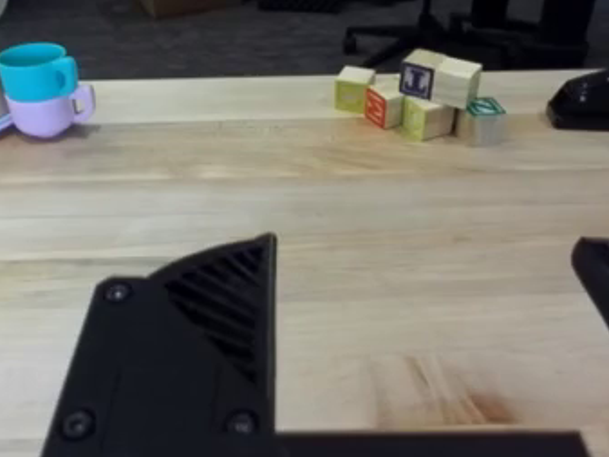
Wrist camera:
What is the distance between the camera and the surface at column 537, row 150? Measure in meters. Approx. 0.549 m.
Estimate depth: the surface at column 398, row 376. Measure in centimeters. Approx. 36.9 cm.
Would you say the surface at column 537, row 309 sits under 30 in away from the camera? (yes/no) Yes.
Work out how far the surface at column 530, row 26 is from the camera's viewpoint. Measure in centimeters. Approx. 279.9 cm.
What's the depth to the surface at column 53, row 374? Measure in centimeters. Approx. 36.6 cm.
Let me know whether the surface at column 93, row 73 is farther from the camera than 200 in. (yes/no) No.
